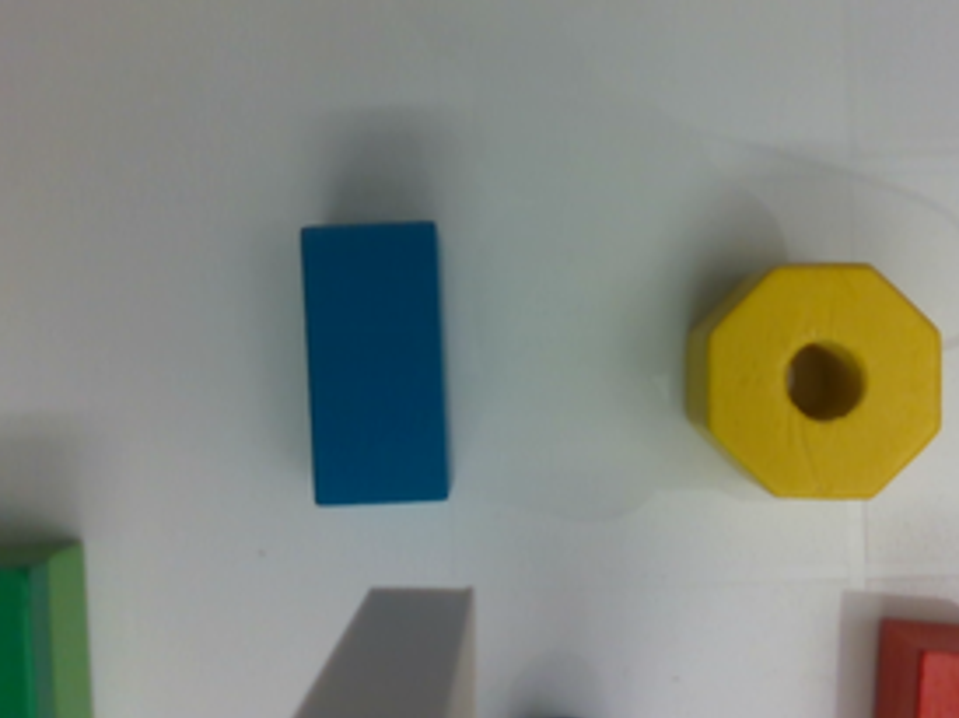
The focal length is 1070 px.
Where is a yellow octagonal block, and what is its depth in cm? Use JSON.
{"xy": [813, 369], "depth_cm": 24.9}
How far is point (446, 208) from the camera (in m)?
0.255
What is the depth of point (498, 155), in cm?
25.5
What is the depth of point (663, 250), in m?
0.254
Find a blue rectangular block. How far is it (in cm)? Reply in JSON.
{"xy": [372, 278], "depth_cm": 22.7}
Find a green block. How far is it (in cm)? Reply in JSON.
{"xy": [29, 698], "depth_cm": 22.6}
